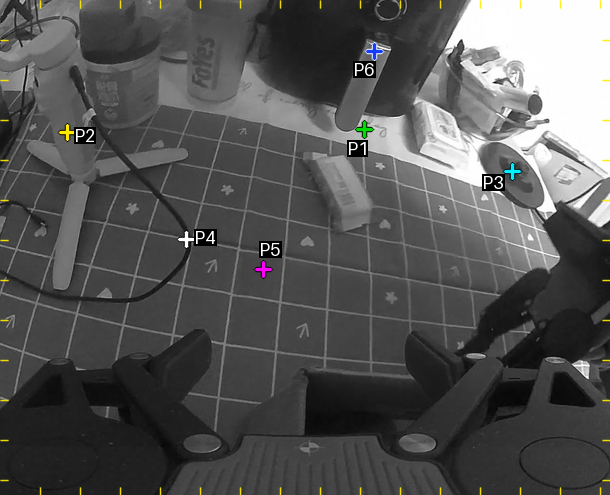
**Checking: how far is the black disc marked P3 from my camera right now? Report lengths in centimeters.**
56.5 cm.

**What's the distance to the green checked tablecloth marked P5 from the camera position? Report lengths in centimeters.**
35.8 cm.

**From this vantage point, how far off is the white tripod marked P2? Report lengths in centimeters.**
25.4 cm.

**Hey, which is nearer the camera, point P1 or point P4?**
Point P4.

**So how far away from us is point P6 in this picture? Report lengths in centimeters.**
37.0 cm.

